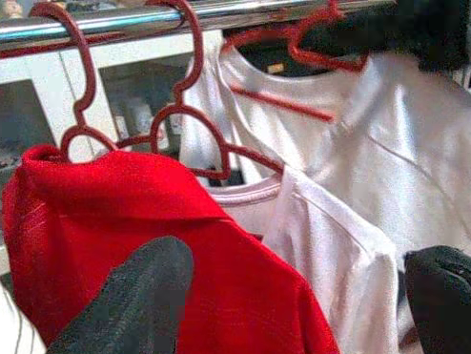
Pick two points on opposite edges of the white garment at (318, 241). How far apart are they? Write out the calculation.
Physical size ≈ 17.4 cm
Endpoints: (270, 176), (398, 351)
Apparent size = √((398 - 270)² + (351 - 176)²) = 217 px
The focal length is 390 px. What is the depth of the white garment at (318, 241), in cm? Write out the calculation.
Distance = focal length · physical size / apparent size = 390 · 17.4 / 217 = 31.3 cm
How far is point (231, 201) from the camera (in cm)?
33.3
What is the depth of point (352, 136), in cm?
33.3
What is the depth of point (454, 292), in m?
0.08
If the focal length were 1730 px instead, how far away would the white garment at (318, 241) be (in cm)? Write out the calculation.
Distance = focal length · physical size / apparent size = 1730 · 17.4 / 217 = 138.7 cm
